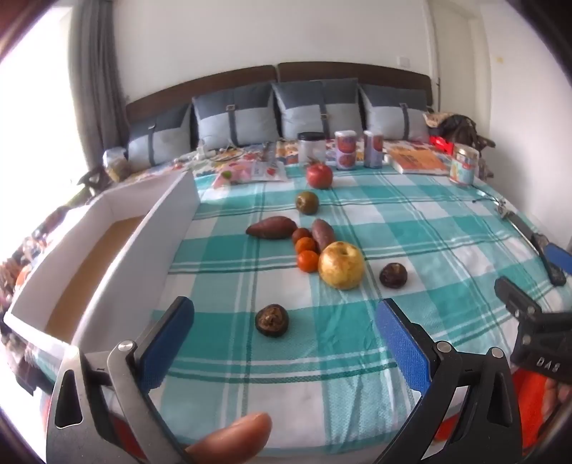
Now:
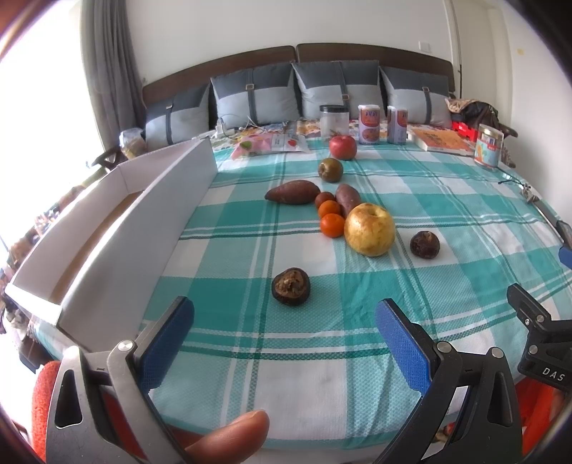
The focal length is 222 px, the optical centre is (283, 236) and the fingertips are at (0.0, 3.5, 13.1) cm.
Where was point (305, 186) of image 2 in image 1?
[282, 223]
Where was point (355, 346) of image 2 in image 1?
[328, 369]
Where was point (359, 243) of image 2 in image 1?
[331, 280]
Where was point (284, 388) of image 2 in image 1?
[272, 406]
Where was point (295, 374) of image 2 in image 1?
[280, 394]
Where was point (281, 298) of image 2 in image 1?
[264, 331]
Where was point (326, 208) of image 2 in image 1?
[302, 245]
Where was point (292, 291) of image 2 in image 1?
[273, 325]
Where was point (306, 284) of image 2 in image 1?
[284, 319]
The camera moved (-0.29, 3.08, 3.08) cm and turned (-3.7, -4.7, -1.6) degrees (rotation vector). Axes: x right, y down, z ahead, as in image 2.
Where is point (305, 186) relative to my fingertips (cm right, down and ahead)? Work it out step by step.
Match in image 1: (282, 223)
Lens distortion: small
With the camera's turn undone = (282, 223) rotated by (3.7, 4.7, 1.6) degrees = (301, 209)
Parallax in y = 209 - 186 = 23 px
Pixels from centre = 209 - 236 = -27 px
Depth = (focal length × move down - pixels from centre × move ahead) / parallax = (222 × 3.08 - (-27) × 3.08) / 23 = (683.76 - (-83.16)) / 23 = 766.92 / 23 = 33.3 cm
Right of the camera ≈ 3.3 cm
Down from the camera ≈ -7.7 cm
Offset = (right, down, depth) - fingertips = (3.3, -7.7, 33.3) - (0.0, 3.5, 13.1) = (3.3, -11.2, 20.2) cm
Is that point where the fingertips would close? no
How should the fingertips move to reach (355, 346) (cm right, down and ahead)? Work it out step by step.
Match in image 1: (328, 369)
Lens distortion: too large to triangulate
Estimated depth ≈ 17.0 cm
Right of the camera ≈ 6.3 cm
Down from the camera ≈ 9.6 cm
Offset = (right, down, depth) - fingertips = (6.3, 9.6, 17.0) - (0.0, 3.5, 13.1) = (6.3, 6.1, 3.9) cm
Is that point where the fingertips would close? no
